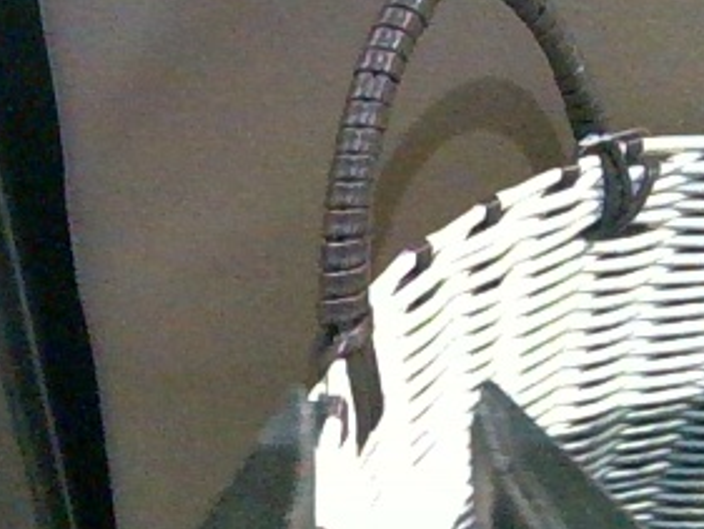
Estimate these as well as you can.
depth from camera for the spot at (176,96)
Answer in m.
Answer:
Around 0.360 meters
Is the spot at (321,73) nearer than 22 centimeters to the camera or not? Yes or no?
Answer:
No
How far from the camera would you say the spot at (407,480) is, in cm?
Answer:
Around 30.4 centimeters
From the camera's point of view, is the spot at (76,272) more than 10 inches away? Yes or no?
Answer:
Yes
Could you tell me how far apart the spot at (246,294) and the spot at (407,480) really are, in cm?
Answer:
Around 13.2 centimeters
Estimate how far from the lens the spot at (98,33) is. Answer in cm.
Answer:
Around 34.6 centimeters
